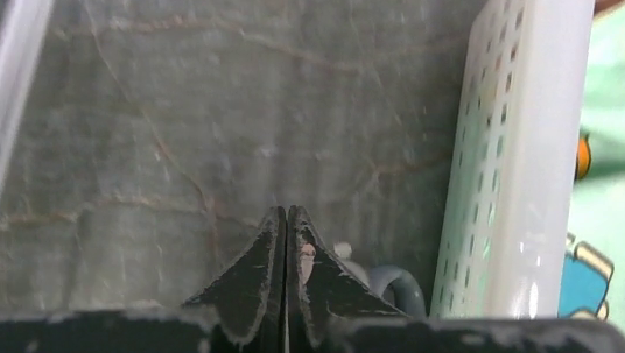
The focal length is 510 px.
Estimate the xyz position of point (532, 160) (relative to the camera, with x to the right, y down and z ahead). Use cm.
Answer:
(4.9, -0.4, 11.5)

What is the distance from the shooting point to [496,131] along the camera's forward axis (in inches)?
5.89

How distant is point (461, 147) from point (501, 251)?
94 mm

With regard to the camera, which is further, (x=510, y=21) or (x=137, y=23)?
(x=137, y=23)

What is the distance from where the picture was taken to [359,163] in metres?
0.209

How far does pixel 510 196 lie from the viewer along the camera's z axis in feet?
0.380

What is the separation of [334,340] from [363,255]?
0.580 ft

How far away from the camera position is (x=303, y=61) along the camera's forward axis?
0.668 ft

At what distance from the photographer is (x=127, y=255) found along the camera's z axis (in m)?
0.185

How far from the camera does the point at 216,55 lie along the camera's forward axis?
0.195 m

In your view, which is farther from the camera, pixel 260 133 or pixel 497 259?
pixel 260 133

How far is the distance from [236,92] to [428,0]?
9.4 cm

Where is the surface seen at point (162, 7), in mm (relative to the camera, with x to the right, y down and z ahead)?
(-58, -65, 190)

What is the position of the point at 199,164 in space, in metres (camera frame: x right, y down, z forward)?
(-0.043, -0.005, 0.193)

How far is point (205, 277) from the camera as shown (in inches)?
7.58

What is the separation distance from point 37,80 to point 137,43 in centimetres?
3.8

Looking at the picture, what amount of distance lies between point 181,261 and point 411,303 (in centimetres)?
9.4

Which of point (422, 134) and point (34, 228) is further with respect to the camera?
point (422, 134)

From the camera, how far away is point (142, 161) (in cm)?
18.7

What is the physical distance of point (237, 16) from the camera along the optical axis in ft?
0.647

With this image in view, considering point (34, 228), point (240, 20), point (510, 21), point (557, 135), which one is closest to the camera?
point (557, 135)

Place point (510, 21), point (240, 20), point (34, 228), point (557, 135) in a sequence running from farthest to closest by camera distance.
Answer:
point (240, 20), point (34, 228), point (510, 21), point (557, 135)

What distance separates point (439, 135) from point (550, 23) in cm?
10.3
